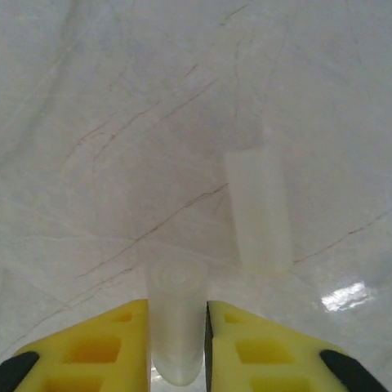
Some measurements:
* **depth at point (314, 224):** 10.2 centimetres
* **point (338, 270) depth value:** 10.5 centimetres
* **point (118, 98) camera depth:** 9.6 centimetres
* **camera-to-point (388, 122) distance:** 9.5 centimetres
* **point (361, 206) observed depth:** 10.0 centimetres
